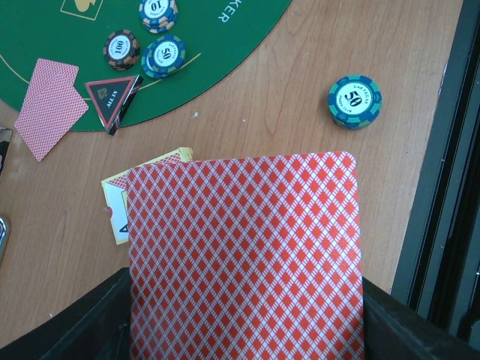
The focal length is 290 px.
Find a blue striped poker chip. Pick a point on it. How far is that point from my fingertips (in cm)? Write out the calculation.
Where the fingertips would meet: at (239, 287), depth ~ 9.5 cm
Blue striped poker chip: at (355, 104), depth ~ 23.3 cm
Ahead = object depth - fingertip depth = 23.3 - 9.5 = 13.8 cm
Right of the fingertips ~ 9.4 cm
Down from the fingertips ~ -9.6 cm
Straight-line distance = sqrt(ahead**2 + right**2 + down**2) = sqrt(13.8**2 + 9.4**2 + (-9.6)**2) = 19.3 cm
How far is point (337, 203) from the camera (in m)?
0.074
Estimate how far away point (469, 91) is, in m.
0.233
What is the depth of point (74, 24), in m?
0.337
